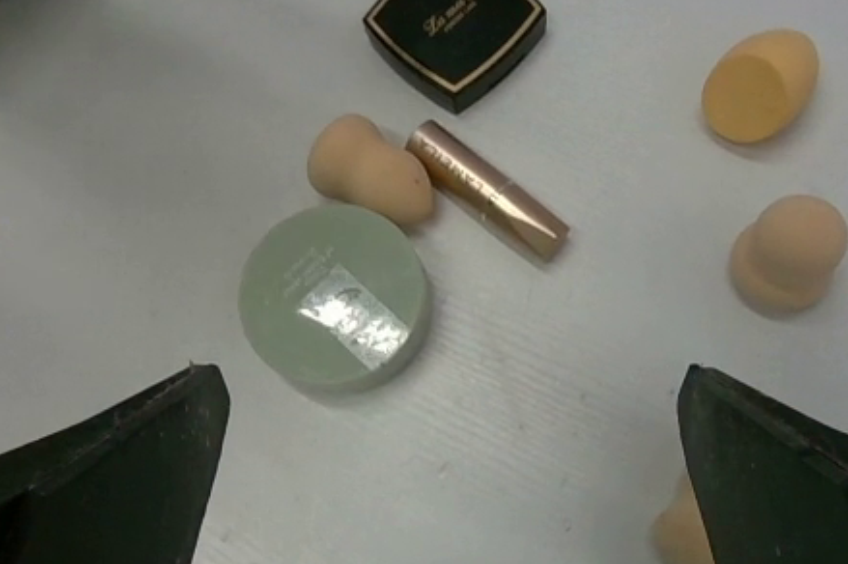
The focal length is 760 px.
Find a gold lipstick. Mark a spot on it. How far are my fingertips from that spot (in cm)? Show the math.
Where the fingertips would meet: pixel (447, 382), depth ≈ 14.9 cm
Gold lipstick: pixel (456, 167), depth ≈ 32.6 cm
Ahead = object depth − fingertip depth = 32.6 − 14.9 = 17.7 cm
Right of the fingertips ≈ 0.4 cm
Down from the fingertips ≈ -6.7 cm
Total distance = √(ahead² + right² + down²) = √(17.7² + 0.4² + (-6.7)²) = 18.9 cm
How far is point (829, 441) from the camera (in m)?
0.098
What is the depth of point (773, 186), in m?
0.329
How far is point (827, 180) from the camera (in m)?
0.327
